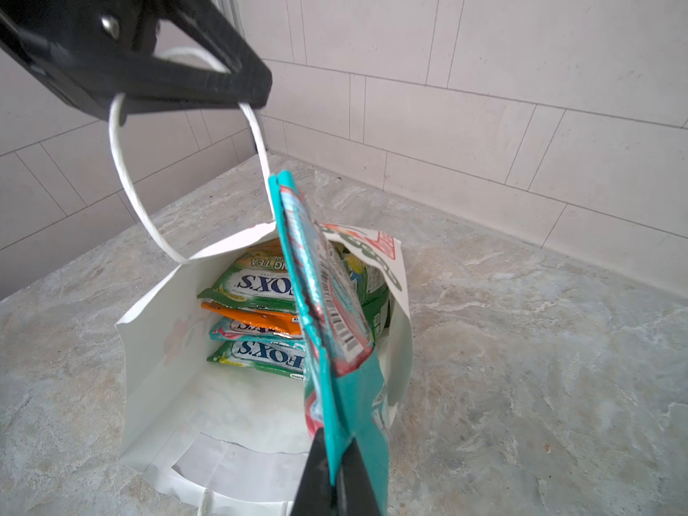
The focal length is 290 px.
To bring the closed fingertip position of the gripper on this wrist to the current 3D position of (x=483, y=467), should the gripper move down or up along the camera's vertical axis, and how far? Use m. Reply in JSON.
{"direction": "down", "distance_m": 0.150}

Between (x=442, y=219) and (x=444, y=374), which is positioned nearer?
(x=444, y=374)

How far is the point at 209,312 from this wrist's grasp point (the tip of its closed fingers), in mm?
253

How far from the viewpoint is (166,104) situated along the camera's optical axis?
0.15 m

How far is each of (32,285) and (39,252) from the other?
0.271 feet

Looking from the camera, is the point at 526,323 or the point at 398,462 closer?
the point at 398,462

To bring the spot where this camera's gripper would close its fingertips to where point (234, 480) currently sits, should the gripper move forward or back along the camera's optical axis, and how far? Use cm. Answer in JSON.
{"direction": "forward", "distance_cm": 13.1}

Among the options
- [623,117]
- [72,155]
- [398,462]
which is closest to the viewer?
[398,462]

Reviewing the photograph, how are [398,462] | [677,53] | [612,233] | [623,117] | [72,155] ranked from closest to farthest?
[398,462] → [677,53] → [623,117] → [612,233] → [72,155]

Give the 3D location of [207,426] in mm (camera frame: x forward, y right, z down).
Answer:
(257, -128, 148)

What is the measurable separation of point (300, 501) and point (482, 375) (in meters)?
0.37

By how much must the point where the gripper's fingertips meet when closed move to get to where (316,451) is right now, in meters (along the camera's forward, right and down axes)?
(-0.017, -0.003, -0.009)

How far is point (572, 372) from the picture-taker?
0.37 meters

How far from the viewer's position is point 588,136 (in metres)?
0.43

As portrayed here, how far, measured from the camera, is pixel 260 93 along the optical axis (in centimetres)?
15.1

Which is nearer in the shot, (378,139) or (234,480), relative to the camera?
(234,480)

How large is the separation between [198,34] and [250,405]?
0.29 meters

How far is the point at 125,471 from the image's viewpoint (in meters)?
0.30

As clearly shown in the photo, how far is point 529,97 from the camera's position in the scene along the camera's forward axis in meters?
0.45

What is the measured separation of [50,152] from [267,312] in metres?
0.55

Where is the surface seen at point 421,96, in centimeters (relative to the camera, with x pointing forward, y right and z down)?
(54.0, 13.5, -26.5)

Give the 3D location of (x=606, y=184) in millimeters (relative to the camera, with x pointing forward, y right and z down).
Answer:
(446, 381, -98)

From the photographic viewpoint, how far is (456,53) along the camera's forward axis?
1.562 feet

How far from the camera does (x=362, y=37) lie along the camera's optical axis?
0.55m

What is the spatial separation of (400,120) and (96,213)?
65.0 cm

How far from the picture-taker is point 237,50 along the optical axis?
0.14m

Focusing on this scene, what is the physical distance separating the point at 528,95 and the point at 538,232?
0.708 feet
